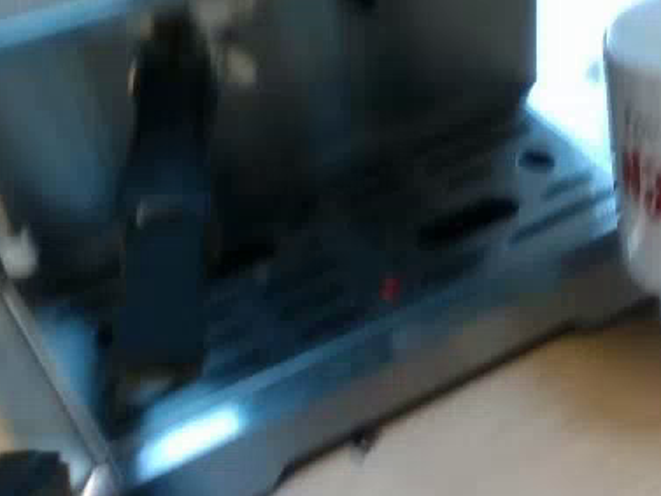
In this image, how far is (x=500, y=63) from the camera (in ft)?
1.80

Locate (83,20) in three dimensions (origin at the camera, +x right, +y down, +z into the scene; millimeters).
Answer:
(-65, -60, 285)

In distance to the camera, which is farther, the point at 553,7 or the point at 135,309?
the point at 553,7

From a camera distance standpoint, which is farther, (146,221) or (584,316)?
(584,316)

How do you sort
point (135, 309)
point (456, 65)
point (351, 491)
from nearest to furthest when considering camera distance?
point (135, 309) → point (351, 491) → point (456, 65)

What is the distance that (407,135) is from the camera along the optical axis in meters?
0.53

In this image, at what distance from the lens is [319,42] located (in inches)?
18.50

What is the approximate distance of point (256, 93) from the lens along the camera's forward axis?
1.532 ft

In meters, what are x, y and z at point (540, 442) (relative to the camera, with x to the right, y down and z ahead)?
(0.091, 0.085, 0.458)

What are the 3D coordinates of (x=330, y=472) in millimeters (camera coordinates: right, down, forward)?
(0, 95, 447)

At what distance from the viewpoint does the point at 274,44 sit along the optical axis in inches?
17.87

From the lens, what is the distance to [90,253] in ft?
1.51

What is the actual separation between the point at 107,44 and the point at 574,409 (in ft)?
0.83

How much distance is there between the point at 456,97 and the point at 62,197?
0.21 meters

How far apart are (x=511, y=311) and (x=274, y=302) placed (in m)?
0.10

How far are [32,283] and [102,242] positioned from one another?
0.109ft

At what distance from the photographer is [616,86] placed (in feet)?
1.17

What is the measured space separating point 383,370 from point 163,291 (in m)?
0.18

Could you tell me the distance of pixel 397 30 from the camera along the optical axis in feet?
1.62

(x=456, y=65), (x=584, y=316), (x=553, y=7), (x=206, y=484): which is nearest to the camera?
(x=206, y=484)

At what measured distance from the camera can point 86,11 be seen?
28.4 centimetres

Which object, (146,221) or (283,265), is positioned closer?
(146,221)

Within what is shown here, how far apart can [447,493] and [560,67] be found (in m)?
0.34
